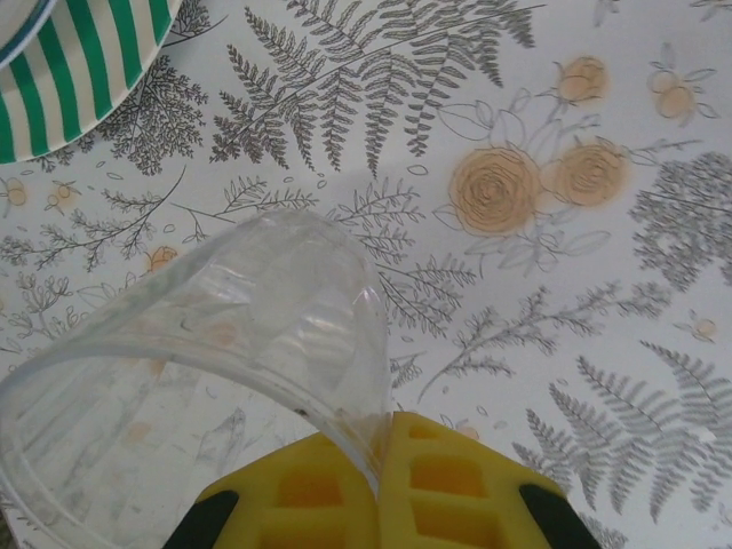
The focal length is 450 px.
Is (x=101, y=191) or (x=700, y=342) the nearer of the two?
(x=700, y=342)

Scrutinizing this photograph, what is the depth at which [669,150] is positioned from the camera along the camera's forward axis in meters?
0.189

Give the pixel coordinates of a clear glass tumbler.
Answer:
(217, 367)

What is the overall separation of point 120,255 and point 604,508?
296 mm

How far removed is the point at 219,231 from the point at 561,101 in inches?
6.83

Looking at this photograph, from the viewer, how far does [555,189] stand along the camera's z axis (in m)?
0.200

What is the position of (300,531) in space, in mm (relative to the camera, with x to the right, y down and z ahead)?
(-9, 34, 59)

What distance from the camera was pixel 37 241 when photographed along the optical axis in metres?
0.250

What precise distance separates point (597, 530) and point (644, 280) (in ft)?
0.461

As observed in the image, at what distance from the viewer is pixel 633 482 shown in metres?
0.229

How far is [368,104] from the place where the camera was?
20.4 centimetres

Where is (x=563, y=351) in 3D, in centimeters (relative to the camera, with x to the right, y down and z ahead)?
(9.5, 3.8, 21.8)

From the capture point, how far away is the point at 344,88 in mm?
204

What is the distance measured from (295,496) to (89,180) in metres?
0.231

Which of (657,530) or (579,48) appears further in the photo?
(657,530)

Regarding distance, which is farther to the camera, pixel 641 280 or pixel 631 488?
pixel 631 488

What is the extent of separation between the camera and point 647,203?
19.5 centimetres

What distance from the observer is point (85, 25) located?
19.7 centimetres
